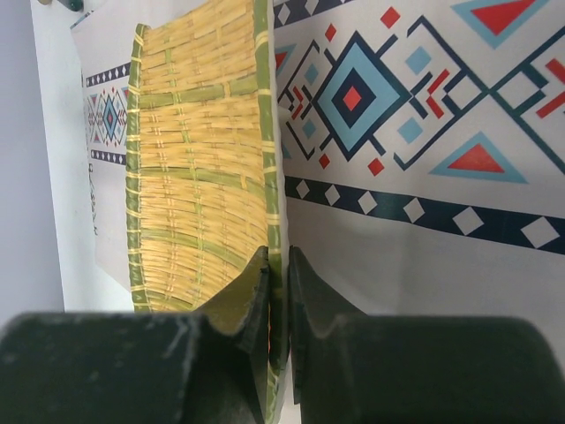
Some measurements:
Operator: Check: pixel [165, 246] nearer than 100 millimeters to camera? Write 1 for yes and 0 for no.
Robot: 0
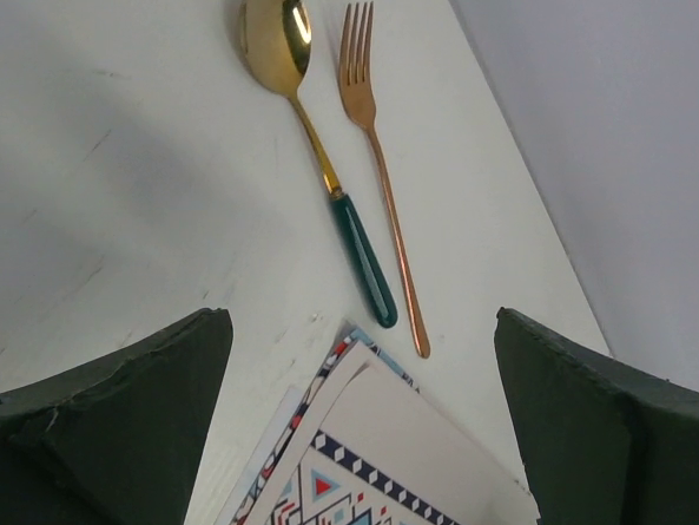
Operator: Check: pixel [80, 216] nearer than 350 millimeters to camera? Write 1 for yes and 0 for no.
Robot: 1
